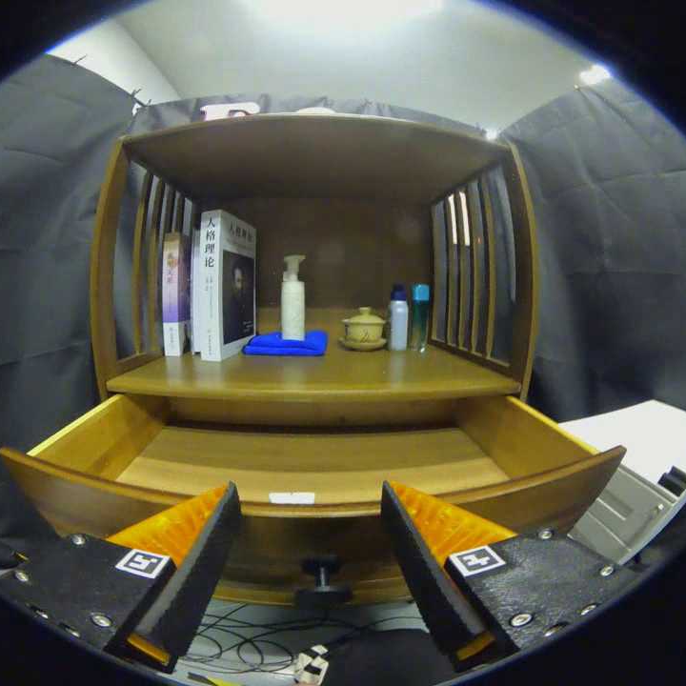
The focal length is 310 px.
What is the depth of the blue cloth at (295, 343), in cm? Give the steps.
True size ~ 14.1 cm
Edges: (248, 343), (327, 343)
Apparent size = 327 - 248 = 79 px
Distance = focal length * true size / apparent size = 310 * 14.1 / 79 = 55.3 cm
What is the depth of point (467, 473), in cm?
33.3
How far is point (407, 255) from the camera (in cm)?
65.4
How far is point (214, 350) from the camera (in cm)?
48.1
